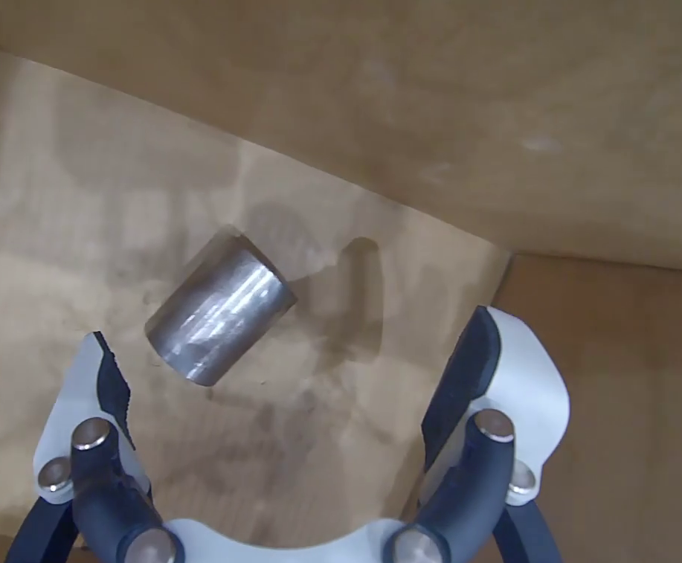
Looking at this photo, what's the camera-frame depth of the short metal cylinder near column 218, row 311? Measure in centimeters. 11.6 centimeters
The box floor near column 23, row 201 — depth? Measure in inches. 5.2 inches
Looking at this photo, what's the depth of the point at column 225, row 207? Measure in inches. 6.1 inches
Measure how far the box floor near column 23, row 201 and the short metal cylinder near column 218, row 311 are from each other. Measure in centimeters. 10.0 centimeters
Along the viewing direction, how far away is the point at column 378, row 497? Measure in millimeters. 208 millimeters
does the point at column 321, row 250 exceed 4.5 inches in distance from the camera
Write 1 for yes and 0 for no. 1
